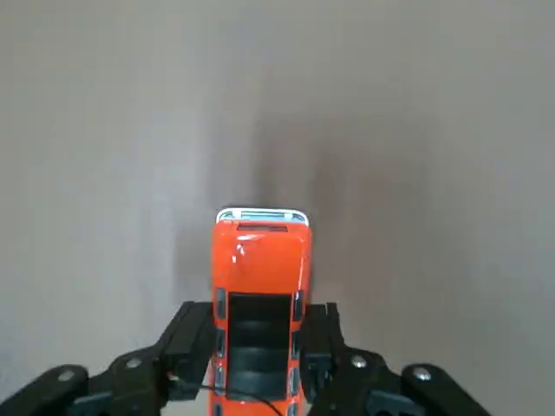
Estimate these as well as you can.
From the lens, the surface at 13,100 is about 7.2 inches away.
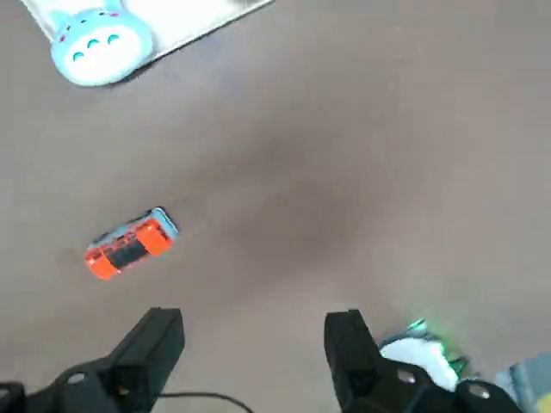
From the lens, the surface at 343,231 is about 21.5 inches away.
